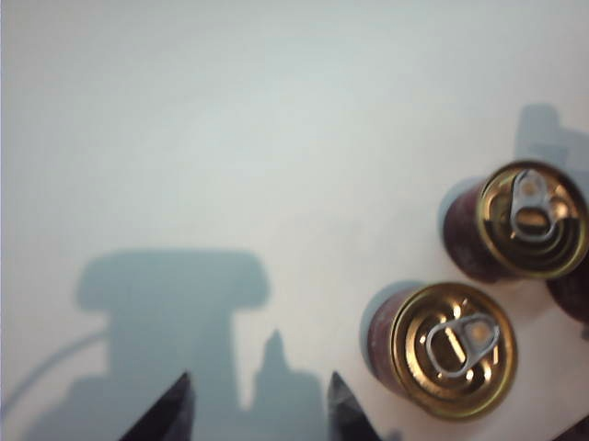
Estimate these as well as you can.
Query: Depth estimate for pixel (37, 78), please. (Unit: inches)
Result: Roughly 8 in
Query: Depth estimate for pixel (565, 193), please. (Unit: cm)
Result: Roughly 19 cm
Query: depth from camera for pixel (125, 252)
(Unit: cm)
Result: Roughly 20 cm
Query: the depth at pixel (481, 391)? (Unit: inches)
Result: Roughly 7 in
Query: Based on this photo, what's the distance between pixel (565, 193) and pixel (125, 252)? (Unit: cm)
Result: Roughly 21 cm
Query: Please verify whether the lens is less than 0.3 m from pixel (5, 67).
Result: Yes
